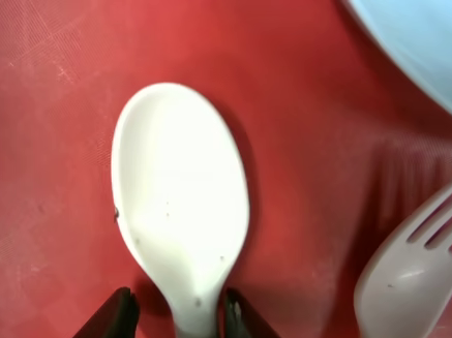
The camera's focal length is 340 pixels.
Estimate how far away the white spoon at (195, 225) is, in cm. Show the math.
Actual size ≈ 3.2 cm
Endpoints: (123, 236), (248, 218)
Size in the image = √((248 - 123)² + (236 - 218)²) = 126 px
Depth = focal length × actual size / size in the image = 340 × 3.2 / 126 = 8.6 cm
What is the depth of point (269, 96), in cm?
8.4
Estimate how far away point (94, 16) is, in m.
0.080
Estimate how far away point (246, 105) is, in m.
0.085
